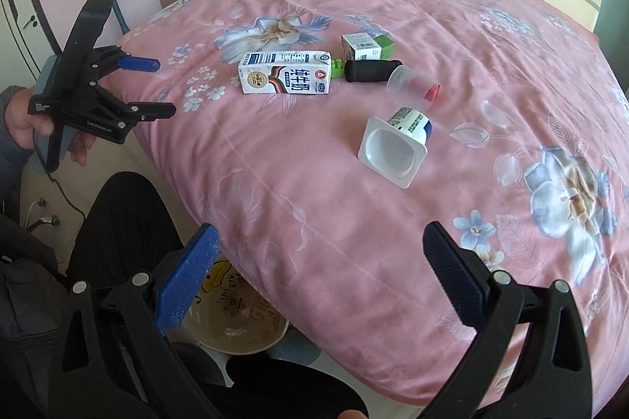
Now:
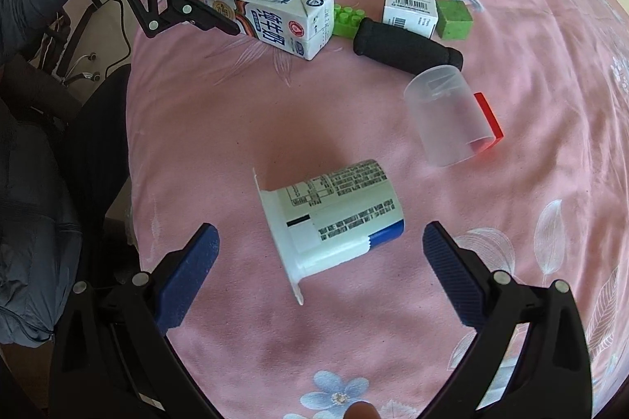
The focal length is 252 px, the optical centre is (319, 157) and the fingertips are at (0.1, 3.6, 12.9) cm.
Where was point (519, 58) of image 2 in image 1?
[424, 50]
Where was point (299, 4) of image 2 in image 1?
[316, 60]
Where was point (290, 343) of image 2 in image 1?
[428, 216]
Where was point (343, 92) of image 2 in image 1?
[358, 100]
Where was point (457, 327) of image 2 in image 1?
[485, 166]
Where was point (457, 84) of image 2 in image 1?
[408, 72]
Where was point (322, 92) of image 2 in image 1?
[348, 104]
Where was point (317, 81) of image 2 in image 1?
[342, 100]
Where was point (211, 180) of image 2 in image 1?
[323, 163]
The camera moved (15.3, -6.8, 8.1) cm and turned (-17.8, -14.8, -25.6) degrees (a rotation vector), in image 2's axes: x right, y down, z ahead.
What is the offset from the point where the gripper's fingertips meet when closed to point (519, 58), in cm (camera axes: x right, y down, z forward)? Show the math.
Match in image 1: (424, 50)
Lens distortion: too large to triangulate
Estimated depth ≈ 18.2 cm
Right of the camera ≈ 20.5 cm
Down from the camera ≈ -10.1 cm
From the fingertips = (right, down, depth) − fingertips = (20.5, -10.1, 18.2) − (0.1, 3.6, 12.9) = (20.4, -13.7, 5.3) cm
Between the fingers? no
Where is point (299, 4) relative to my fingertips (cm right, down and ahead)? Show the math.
Match in image 1: (316, 60)
Lens distortion: large, but it mostly cancels out here
Without the rotation = (316, 60) rotated by (17.8, 14.8, 25.6) degrees = (462, -26)
Disparity in x = 462 − 299 = 163 px
Pixels from centre = 462 − 319 = 143 px
Depth = (focal length × move right − pixels from centre × move ahead) / disparity = (252 × 15.3 − 143 × 8.1) / 163 = (3855.6 − 1158.3) / 163 = 2697.3 / 163 = 16.5 cm
Right of the camera ≈ -1.5 cm
Down from the camera ≈ -11.5 cm
From the fingertips = (right, down, depth) − fingertips = (-1.5, -11.5, 16.5) − (0.1, 3.6, 12.9) = (-1.6, -15.1, 3.6) cm
Between the fingers? no
